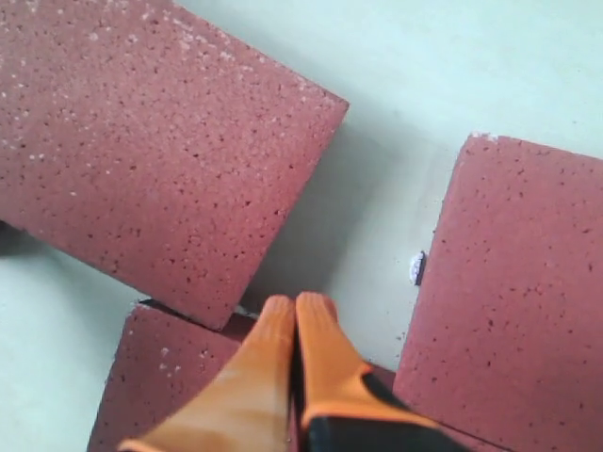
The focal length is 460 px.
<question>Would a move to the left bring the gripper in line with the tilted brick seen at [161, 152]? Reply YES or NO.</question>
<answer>YES.</answer>
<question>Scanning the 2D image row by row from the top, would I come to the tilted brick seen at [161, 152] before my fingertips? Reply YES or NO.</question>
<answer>YES.</answer>
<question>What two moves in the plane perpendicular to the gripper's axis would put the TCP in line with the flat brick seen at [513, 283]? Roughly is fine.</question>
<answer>Right by 9 centimetres and down by 2 centimetres.</answer>
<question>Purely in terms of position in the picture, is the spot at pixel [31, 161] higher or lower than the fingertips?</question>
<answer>Higher.</answer>
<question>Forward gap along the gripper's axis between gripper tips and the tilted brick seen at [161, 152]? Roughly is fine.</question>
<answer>9 centimetres.</answer>
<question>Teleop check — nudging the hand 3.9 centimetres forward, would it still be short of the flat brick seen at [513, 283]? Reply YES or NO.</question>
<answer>YES.</answer>
